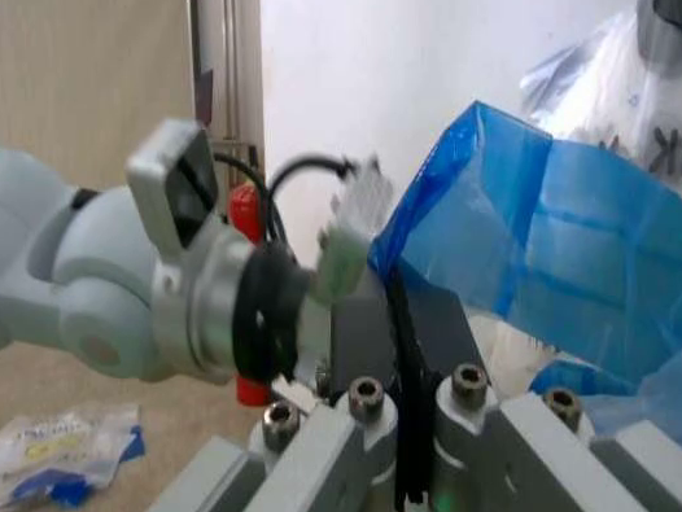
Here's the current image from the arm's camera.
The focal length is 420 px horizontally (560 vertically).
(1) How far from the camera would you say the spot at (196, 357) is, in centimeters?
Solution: I'd estimate 25.5cm.
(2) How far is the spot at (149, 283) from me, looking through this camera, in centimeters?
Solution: Looks like 26.0cm.
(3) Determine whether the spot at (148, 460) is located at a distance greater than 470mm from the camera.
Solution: Yes
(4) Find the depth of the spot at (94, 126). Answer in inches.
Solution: It's roughly 72.9in from the lens.
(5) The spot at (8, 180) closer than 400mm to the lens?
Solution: Yes
